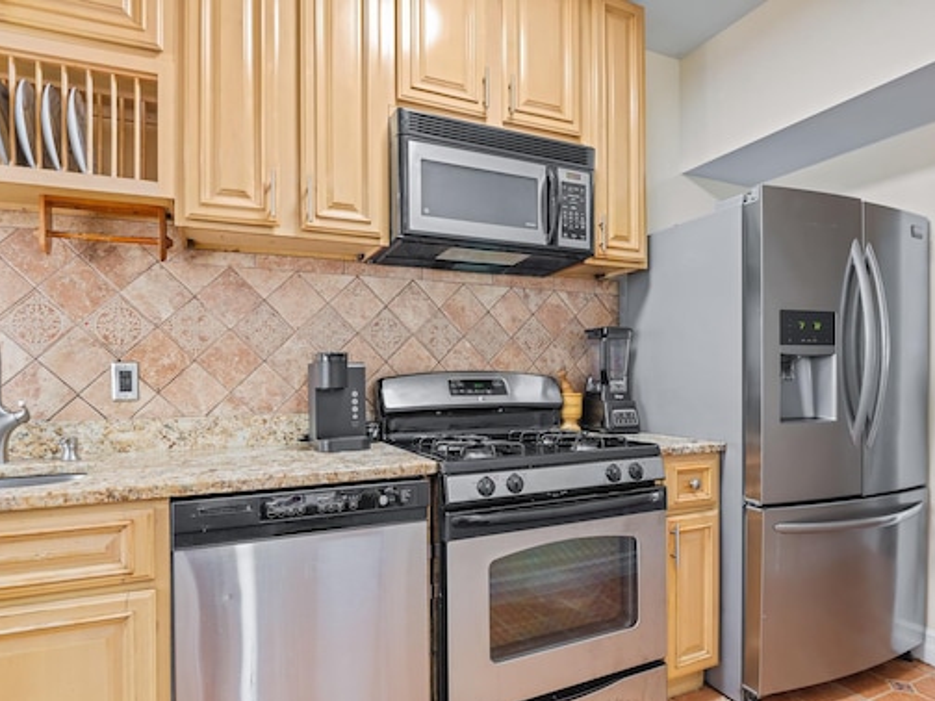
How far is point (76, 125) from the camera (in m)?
1.605
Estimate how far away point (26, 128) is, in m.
1.545
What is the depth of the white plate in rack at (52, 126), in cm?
158.6
